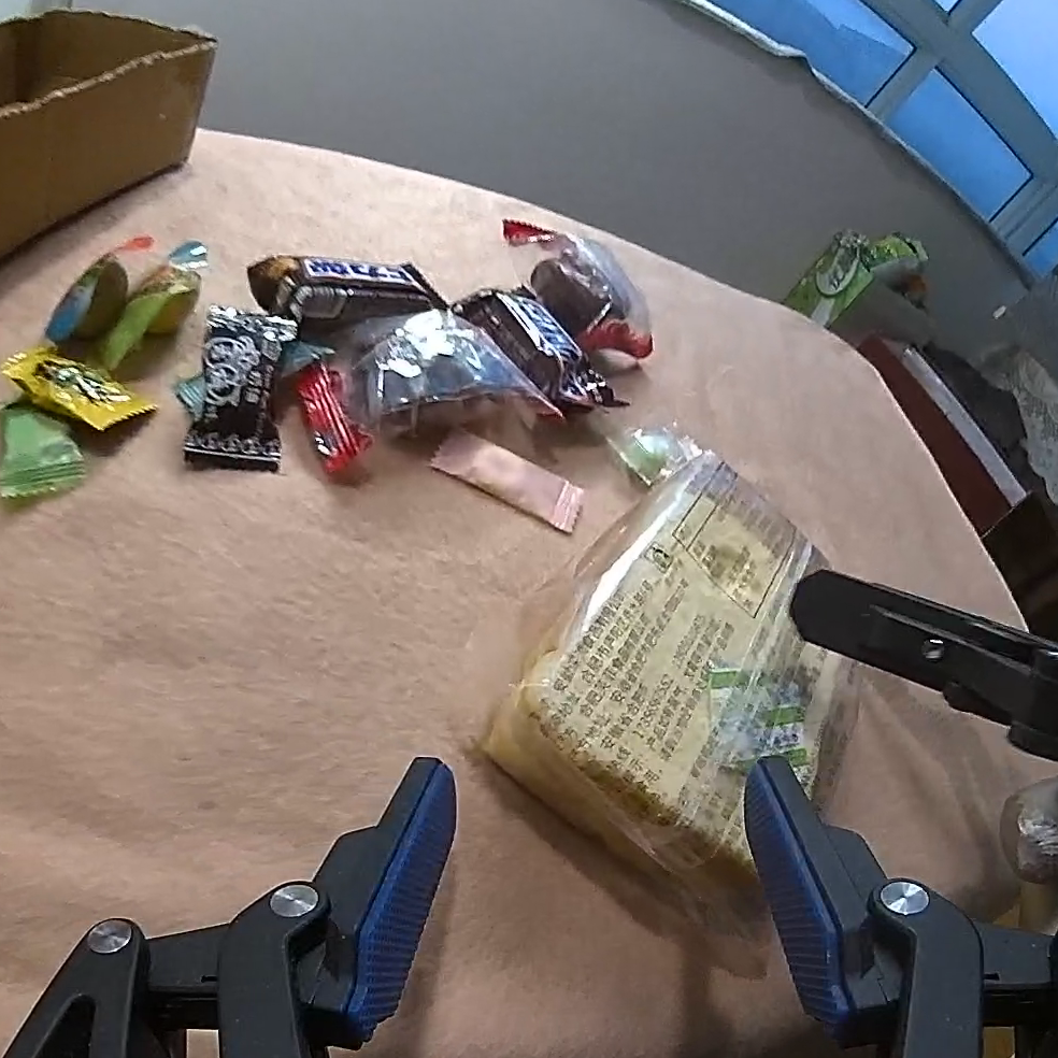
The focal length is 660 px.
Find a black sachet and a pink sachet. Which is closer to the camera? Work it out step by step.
Black sachet: pixel (236, 392), depth ≈ 15.4 cm
Pink sachet: pixel (510, 479), depth ≈ 20.5 cm
Compare the depths: 15.4 < 20.5
Closer: black sachet
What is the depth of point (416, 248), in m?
0.259
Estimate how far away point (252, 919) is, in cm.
6.7
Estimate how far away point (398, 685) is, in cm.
15.1
